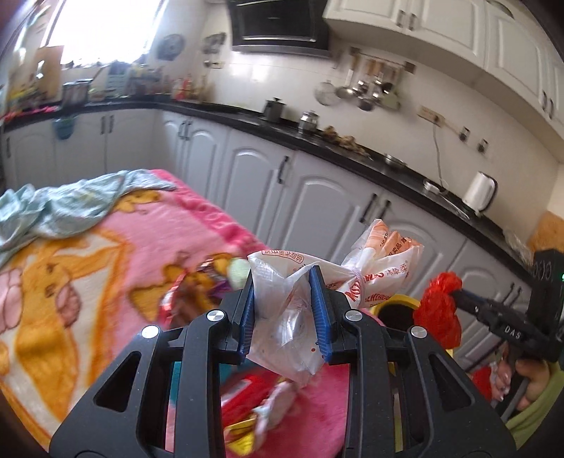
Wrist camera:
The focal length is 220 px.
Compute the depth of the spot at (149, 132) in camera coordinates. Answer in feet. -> Approx. 4.4 feet.
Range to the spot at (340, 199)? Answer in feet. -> Approx. 2.8 feet.
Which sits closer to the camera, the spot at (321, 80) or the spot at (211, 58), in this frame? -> The spot at (321, 80).
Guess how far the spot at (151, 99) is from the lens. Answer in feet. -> Approx. 4.5 feet.
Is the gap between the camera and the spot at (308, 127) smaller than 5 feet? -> Yes.
